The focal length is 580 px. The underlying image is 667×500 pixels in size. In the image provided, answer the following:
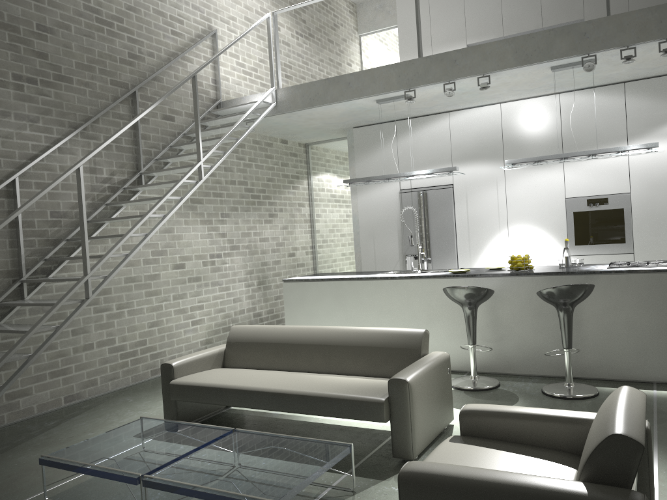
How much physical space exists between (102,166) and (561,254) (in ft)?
17.5

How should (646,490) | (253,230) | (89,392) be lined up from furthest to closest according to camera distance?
(253,230), (89,392), (646,490)

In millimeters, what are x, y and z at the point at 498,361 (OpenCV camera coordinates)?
(1592, 1071, 5570)

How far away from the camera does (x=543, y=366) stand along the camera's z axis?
537 cm

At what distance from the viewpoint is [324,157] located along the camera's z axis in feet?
30.5

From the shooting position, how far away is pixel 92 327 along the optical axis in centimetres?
573

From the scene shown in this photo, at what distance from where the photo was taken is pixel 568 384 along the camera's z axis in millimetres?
4806

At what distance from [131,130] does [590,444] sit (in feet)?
18.5

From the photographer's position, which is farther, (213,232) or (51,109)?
(213,232)

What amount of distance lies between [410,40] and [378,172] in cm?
327

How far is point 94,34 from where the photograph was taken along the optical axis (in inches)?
233

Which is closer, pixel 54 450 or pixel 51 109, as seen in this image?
pixel 54 450

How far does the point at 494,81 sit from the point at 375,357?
3.59 meters

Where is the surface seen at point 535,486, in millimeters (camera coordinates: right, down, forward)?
(679, 795, 1946)

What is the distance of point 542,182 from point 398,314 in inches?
104

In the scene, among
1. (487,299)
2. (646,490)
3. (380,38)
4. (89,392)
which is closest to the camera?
(646,490)

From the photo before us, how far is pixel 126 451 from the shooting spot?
132 inches

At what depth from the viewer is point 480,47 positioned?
19.4 feet

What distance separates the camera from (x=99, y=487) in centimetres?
351

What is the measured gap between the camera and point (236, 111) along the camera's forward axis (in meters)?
7.35

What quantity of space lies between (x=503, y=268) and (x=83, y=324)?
14.2ft

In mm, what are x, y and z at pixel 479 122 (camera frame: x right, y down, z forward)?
(1882, -1638, 7432)

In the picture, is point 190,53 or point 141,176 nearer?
point 141,176
